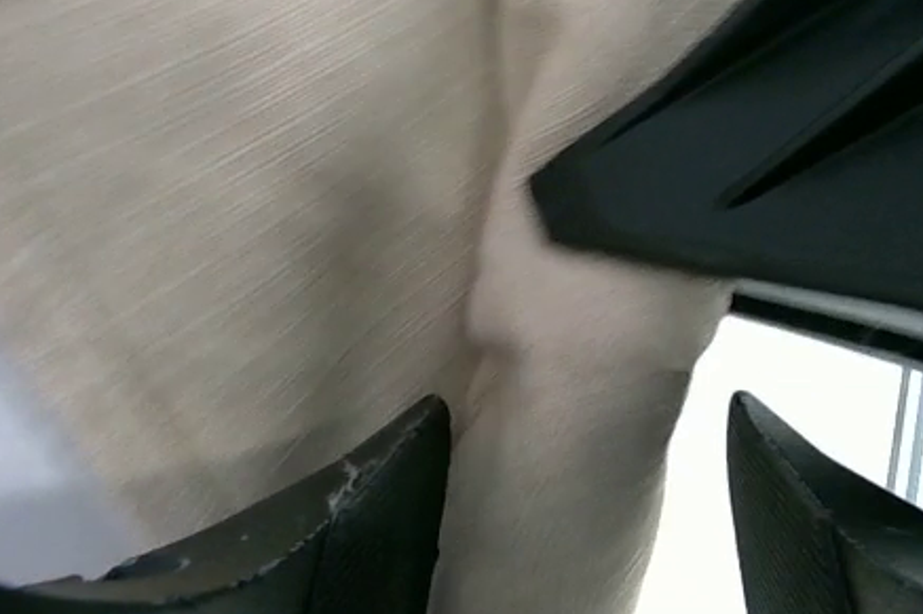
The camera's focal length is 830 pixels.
> left or right of the gripper, the tan napkin seen at (218,157)?
left
> Approach-axis distance from fingertips to the tan napkin seen at (218,157), please. Give it in cm.
~1.2 cm
